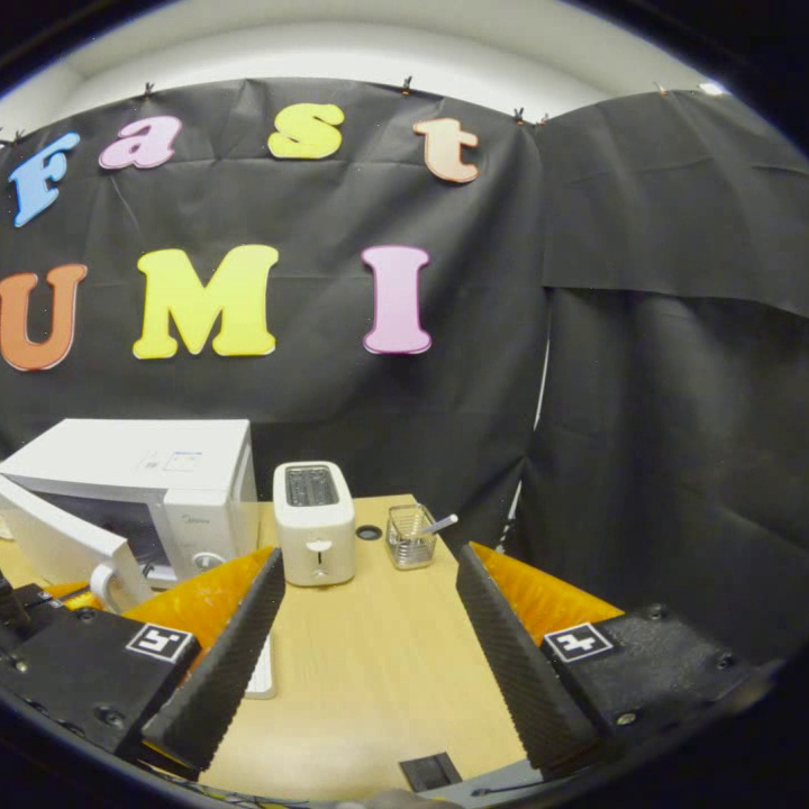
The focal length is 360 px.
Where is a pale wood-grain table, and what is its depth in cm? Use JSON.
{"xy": [366, 674], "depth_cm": 36.1}
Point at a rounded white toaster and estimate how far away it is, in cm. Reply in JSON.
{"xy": [314, 523], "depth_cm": 50.6}
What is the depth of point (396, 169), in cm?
72.4
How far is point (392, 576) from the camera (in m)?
0.578
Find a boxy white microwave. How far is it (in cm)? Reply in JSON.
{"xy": [147, 494], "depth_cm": 39.5}
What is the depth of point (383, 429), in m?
0.914
